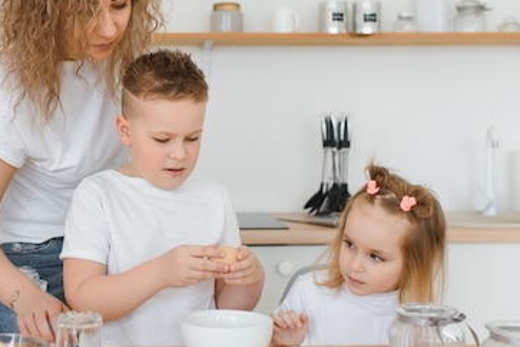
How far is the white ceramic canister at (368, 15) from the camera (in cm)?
283.0
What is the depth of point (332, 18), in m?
2.840
